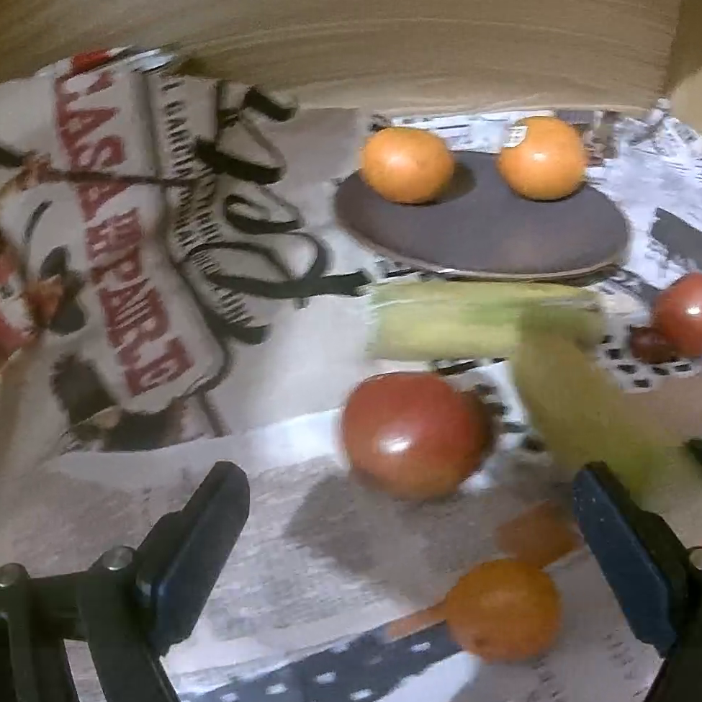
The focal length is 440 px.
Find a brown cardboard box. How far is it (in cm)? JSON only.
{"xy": [412, 27], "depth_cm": 30.3}
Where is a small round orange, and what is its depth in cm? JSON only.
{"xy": [505, 610], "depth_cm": 10.5}
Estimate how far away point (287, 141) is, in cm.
28.9
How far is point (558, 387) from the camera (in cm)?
14.8
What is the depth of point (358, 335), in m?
0.218
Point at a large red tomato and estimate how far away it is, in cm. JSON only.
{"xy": [412, 433], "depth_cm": 13.7}
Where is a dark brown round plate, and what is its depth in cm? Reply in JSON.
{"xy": [484, 235], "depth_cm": 27.3}
